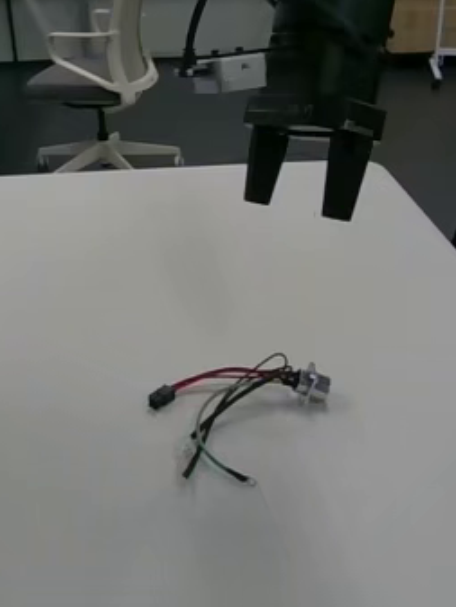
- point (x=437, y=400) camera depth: 0.686 m.
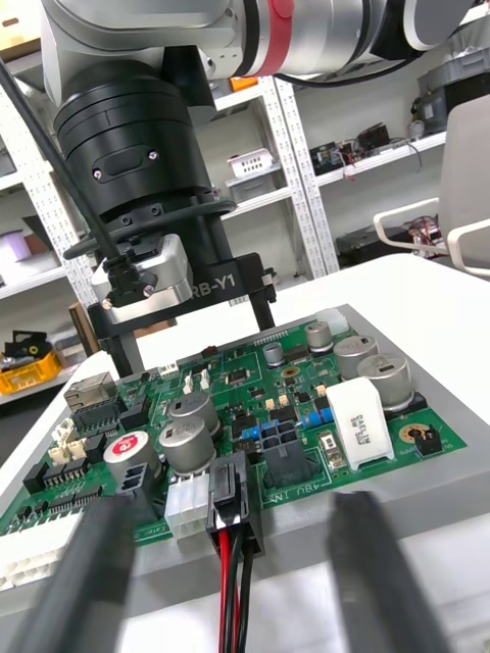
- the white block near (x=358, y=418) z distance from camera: 0.128 m.
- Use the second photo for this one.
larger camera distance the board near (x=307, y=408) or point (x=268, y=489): The board near (x=307, y=408).
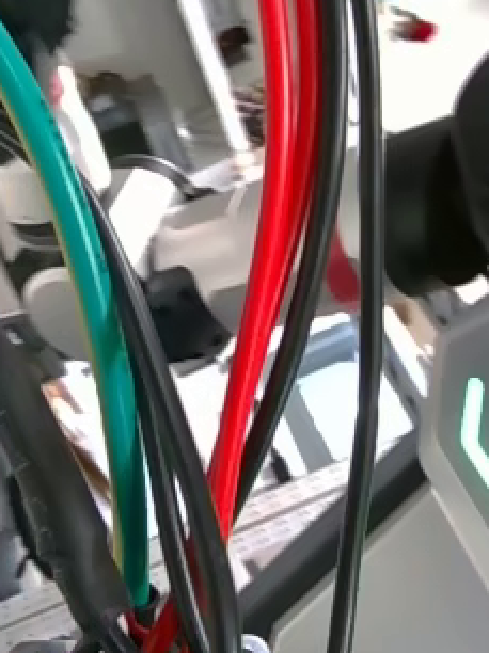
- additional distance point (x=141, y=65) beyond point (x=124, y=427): 3.082 m.
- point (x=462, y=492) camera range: 0.266 m.
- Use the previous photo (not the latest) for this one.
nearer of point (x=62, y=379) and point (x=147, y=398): Point (x=147, y=398).
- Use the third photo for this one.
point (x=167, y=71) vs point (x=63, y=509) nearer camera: Point (x=63, y=509).
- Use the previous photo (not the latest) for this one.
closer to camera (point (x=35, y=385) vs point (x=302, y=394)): Point (x=302, y=394).
